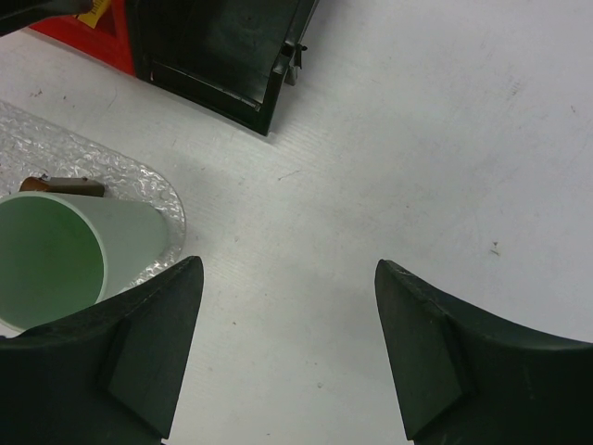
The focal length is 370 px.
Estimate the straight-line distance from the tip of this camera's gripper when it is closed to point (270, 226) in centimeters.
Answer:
19.1

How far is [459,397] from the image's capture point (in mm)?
75

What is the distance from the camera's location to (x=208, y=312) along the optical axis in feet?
1.144

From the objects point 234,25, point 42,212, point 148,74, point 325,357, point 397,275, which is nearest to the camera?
point 397,275

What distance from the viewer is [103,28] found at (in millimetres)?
280

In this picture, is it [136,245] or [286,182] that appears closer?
[136,245]

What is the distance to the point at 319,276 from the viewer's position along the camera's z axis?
34.1 cm

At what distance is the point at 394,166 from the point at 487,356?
0.919 ft

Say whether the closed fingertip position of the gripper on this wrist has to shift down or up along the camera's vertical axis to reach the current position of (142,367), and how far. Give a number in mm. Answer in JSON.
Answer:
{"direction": "down", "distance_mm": 18}

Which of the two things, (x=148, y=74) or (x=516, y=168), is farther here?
(x=516, y=168)

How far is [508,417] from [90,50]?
0.354 m

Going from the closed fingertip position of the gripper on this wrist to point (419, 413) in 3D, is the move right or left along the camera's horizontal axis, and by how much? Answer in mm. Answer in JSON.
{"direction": "right", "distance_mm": 37}

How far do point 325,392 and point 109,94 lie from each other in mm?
347

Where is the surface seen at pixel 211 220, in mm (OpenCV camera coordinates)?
(-77, -1, 340)

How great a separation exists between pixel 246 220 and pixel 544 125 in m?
0.280

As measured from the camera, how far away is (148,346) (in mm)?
95

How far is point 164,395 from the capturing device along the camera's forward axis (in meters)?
0.107

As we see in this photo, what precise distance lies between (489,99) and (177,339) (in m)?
0.327

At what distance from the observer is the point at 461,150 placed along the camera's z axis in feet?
1.067

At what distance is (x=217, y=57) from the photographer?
322 millimetres

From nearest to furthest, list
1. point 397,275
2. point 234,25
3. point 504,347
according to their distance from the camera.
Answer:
point 504,347 → point 397,275 → point 234,25

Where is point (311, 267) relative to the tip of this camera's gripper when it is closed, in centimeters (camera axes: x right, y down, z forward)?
(1.9, 2.4, 19.1)

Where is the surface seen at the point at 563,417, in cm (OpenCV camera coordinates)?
(3.8, 2.8, 5.1)

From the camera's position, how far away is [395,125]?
325 millimetres

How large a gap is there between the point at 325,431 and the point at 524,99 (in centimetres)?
36.1

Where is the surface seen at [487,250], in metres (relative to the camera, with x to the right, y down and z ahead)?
(0.178, 0.027, 0.333)

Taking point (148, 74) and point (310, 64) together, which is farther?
point (310, 64)
